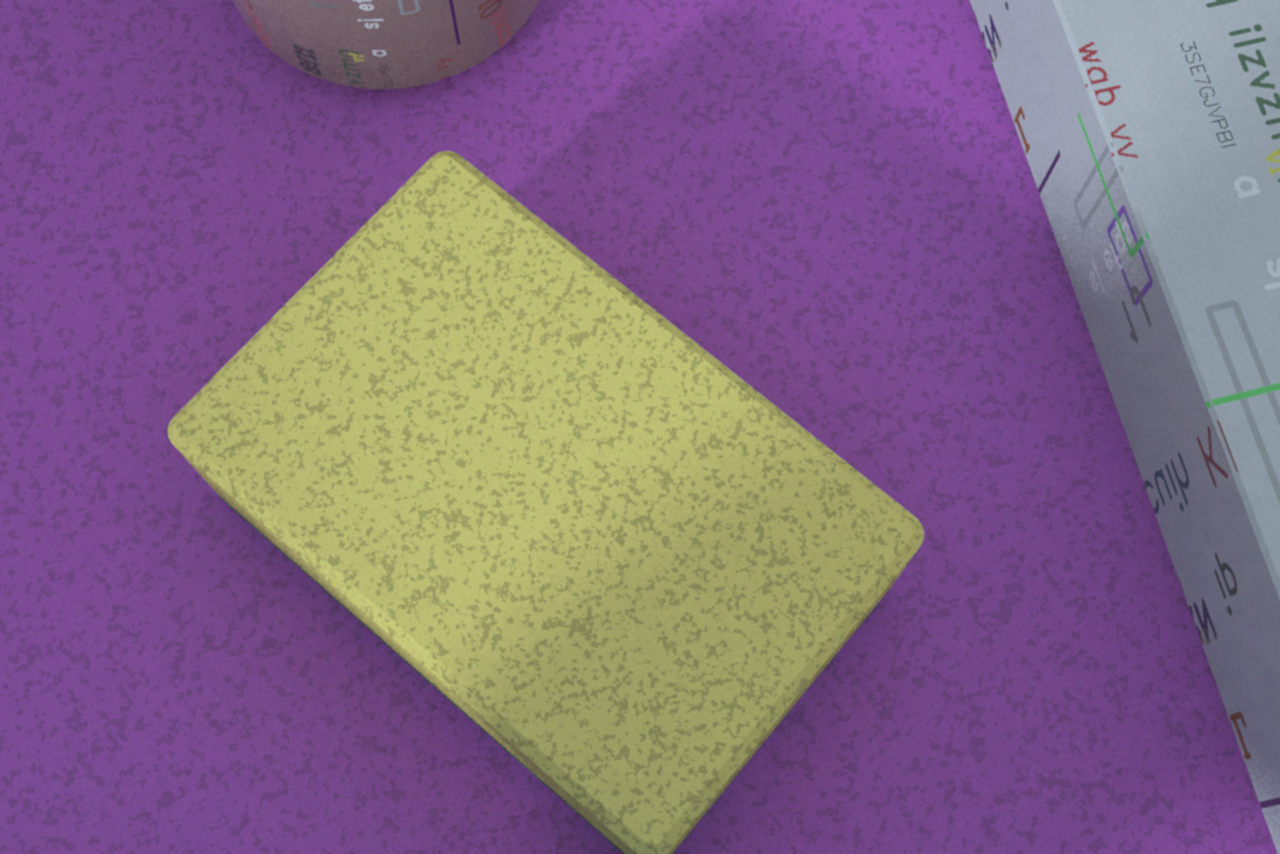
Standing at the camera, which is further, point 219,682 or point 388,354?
point 219,682

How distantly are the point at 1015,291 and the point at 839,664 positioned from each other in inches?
3.25

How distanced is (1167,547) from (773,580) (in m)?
0.087

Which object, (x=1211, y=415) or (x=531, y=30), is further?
(x=531, y=30)

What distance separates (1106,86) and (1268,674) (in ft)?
0.347

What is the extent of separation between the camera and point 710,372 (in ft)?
0.906

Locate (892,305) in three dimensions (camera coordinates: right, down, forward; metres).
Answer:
(0.049, -0.024, 0.322)

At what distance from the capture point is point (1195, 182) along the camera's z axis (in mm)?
287

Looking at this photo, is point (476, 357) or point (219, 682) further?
point (219, 682)

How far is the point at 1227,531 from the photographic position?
27.9 cm

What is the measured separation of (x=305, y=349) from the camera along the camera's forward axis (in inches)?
10.91

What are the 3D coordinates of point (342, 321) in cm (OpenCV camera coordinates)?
(-5.0, -1.8, 27.9)

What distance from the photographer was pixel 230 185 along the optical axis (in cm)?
33.0

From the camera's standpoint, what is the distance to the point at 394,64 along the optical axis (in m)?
0.321

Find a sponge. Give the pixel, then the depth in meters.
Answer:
(548, 502), 0.269 meters

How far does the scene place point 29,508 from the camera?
0.309 metres

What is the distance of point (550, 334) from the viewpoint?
0.278m

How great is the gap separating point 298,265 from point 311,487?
0.070 m
